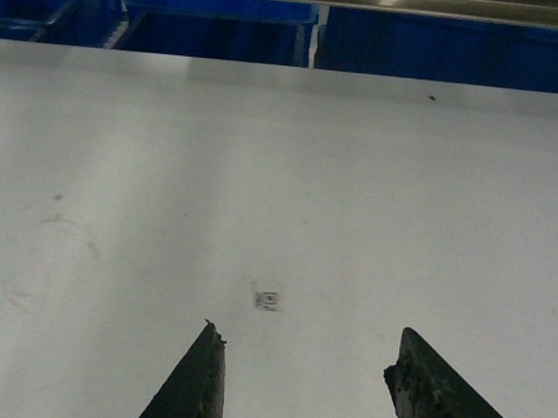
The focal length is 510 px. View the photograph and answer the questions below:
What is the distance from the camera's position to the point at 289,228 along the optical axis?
33.8cm

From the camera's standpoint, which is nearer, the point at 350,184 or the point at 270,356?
the point at 270,356

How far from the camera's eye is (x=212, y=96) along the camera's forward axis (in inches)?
16.54

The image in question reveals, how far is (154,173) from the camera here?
0.361 meters

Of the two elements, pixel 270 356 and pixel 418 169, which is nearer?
pixel 270 356

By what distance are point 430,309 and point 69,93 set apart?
322mm

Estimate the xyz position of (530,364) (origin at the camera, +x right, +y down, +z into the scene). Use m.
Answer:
(0.143, 0.089, 0.287)

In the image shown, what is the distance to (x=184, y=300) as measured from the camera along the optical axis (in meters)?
0.297

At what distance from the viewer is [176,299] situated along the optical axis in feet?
0.973

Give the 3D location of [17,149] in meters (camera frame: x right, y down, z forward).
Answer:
(-0.193, -0.044, 0.367)

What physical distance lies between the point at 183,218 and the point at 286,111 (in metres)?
0.136

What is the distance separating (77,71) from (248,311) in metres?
0.272

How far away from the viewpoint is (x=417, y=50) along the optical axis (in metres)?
0.701

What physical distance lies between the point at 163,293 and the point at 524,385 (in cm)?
21.1

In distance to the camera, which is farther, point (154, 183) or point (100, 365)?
point (154, 183)

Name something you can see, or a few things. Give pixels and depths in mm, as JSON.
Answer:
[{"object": "tiny square printed marker", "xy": [267, 296], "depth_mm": 303}]

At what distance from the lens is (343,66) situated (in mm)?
737

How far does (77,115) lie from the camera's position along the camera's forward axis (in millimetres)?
395
